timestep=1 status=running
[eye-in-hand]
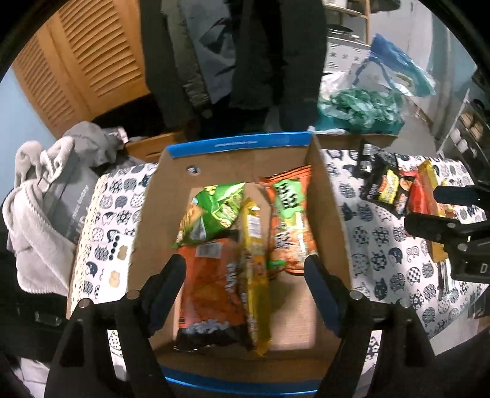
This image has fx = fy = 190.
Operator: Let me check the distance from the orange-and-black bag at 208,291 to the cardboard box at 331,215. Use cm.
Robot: 17.1 cm
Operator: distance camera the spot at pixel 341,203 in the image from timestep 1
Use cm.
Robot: 28.2 cm
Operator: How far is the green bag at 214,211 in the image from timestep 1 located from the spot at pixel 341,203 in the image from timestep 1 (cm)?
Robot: 20.7 cm
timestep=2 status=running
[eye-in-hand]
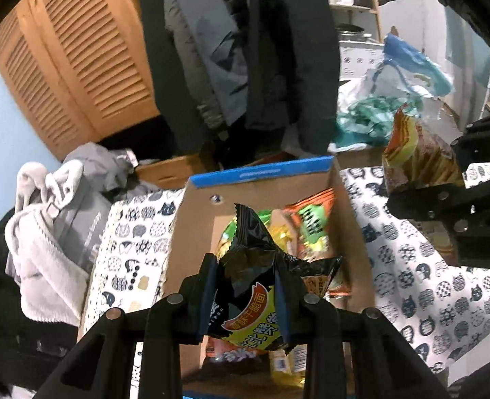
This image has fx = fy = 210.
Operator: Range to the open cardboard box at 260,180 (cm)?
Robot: 32.2 cm
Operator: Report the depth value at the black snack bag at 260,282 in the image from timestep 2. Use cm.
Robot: 10.5 cm
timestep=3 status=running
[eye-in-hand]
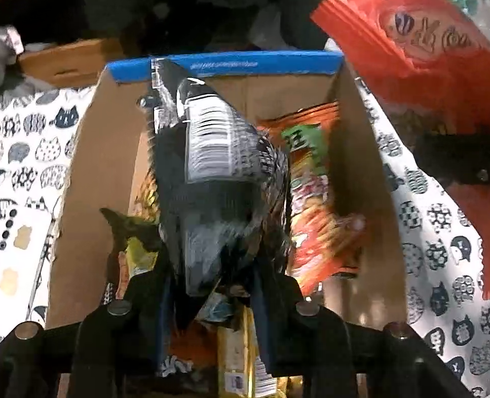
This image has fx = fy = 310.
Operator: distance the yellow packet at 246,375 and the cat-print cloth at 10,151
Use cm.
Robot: 40.9 cm
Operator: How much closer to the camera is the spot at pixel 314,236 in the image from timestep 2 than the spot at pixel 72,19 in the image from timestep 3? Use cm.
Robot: 36.6 cm
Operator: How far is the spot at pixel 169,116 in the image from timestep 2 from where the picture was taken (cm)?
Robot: 57.0 cm
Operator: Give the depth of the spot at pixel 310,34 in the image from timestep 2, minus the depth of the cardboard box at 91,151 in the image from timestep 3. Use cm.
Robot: 10.8 cm
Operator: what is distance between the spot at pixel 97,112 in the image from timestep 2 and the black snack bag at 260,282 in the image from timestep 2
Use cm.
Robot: 84.6 cm
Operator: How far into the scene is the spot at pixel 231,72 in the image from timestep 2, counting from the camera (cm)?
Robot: 51.4 cm
